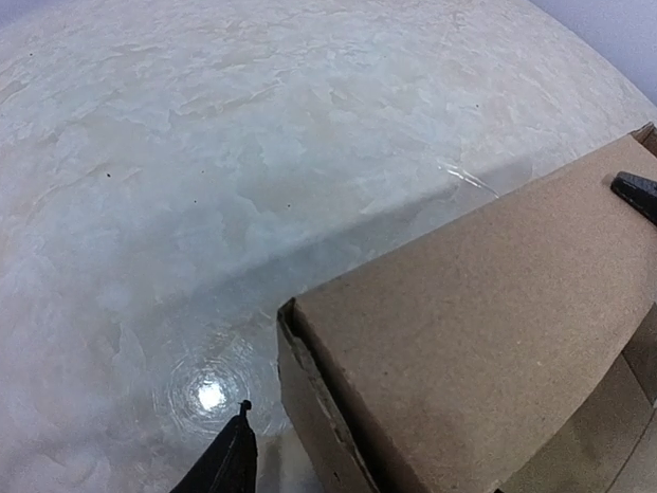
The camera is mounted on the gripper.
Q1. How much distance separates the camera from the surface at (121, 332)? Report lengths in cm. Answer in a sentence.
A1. The z-distance from the camera to the surface at (121, 332) is 14.5 cm.

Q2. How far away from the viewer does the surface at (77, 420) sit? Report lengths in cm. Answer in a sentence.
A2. From the viewpoint of this photo, the surface at (77, 420) is 12.1 cm away.

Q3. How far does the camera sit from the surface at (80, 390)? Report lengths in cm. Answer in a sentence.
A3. Along the camera's viewing axis, the surface at (80, 390) is 12.8 cm out.

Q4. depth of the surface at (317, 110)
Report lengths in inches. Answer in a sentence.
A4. Relative to the camera, the surface at (317, 110) sits at a depth of 9.2 in.

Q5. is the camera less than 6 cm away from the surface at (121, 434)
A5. nope

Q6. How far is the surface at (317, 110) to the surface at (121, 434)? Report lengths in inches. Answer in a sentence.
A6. The surface at (317, 110) and the surface at (121, 434) sit about 8.5 in from each other.

